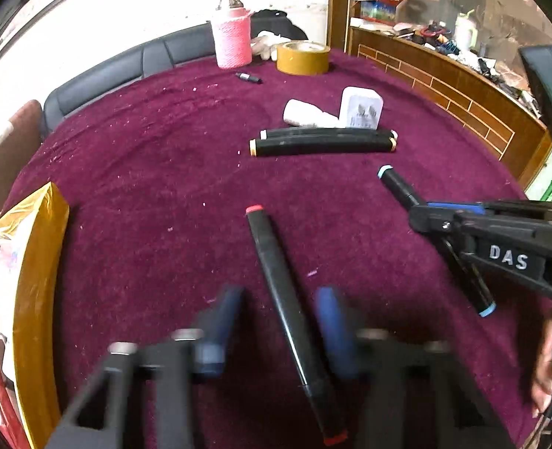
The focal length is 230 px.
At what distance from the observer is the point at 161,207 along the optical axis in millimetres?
169

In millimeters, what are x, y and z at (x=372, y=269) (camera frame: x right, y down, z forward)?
(61, 28, 133)

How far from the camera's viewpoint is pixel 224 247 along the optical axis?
0.146 metres

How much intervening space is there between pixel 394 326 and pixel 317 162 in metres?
0.146

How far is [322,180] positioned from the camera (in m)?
0.181

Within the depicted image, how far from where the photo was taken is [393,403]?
0.041 metres

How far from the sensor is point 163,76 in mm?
427

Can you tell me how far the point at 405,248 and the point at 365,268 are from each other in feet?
0.120

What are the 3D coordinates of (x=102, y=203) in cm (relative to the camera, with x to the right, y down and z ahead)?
(-17.3, -2.2, 17.7)

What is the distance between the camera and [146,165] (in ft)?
0.676

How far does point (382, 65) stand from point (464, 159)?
3.367 ft

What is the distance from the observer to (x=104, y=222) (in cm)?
16.3

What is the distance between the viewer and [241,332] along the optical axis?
0.372 feet

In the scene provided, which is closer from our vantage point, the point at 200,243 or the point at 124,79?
the point at 200,243

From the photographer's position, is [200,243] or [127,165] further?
[127,165]

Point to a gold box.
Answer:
(41, 263)

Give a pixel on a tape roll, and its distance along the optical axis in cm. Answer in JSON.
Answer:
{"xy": [304, 58], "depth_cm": 33.5}

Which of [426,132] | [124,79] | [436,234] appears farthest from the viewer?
[124,79]

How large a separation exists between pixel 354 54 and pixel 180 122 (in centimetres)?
133.9
